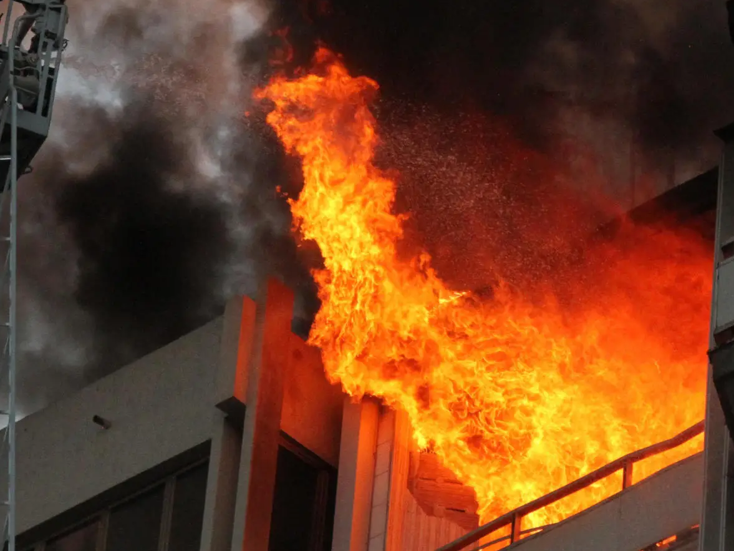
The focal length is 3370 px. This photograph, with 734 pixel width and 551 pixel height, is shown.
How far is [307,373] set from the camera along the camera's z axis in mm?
30499

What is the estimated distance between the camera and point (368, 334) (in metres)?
30.7

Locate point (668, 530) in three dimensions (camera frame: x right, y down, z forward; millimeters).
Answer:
(2405, 2026, 26941)

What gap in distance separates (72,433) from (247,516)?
3.12 metres

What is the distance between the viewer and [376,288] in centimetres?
3102

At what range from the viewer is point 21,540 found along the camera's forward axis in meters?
31.5

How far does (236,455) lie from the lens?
29819mm

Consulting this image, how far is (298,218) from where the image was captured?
107ft

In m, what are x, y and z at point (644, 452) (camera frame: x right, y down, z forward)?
(2.28, 1.45, 27.73)

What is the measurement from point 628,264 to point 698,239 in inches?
34.3

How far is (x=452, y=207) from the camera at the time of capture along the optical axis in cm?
3190

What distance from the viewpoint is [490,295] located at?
101ft

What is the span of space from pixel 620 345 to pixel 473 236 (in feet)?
6.48

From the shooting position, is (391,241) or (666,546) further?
(391,241)

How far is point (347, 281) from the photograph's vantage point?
3115 centimetres

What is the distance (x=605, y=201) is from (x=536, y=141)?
1819mm

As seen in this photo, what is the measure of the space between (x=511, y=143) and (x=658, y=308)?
12.6 feet

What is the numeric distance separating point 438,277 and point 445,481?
2.13 meters

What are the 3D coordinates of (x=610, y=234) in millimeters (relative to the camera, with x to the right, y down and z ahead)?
(2138, -356, 29648)
